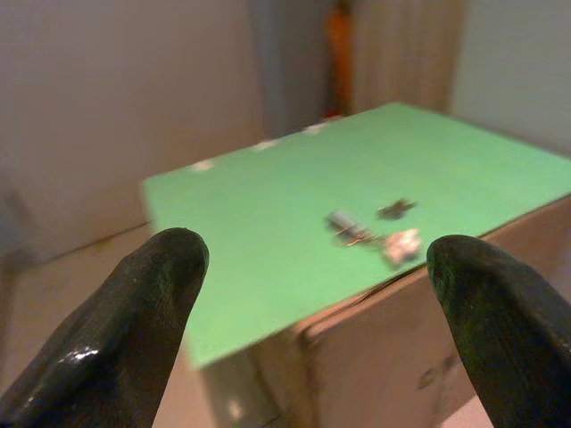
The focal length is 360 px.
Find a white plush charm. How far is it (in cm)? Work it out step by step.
Location: (403, 244)
Opposite edges: (384, 253), (421, 242)
Span in pixels = sqrt((421 - 384)**2 + (253 - 242)**2) = 39 px
True span ~ 4.5 cm
Depth = focal length * true span / span in pixels = 360 * 4.5 / 39 = 41.5 cm
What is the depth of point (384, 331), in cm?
39.2
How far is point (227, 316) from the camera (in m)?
0.360
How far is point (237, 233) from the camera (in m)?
0.479
